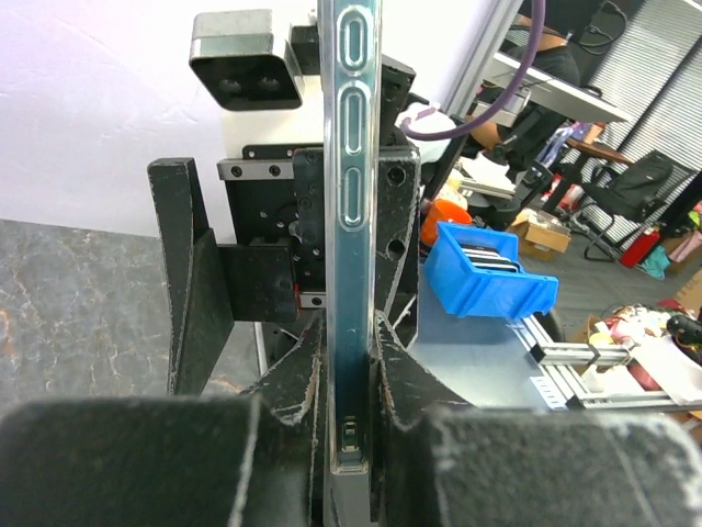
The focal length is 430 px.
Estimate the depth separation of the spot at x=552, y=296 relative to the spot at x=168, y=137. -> 0.194 metres
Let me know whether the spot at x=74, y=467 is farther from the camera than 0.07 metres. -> no
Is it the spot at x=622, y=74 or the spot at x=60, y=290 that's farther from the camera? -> the spot at x=622, y=74
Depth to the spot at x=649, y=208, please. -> 3.534 metres
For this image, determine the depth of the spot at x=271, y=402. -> 0.075 metres
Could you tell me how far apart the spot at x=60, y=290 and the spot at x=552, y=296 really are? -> 0.821 metres
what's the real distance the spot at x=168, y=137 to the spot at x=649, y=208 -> 3.972 metres
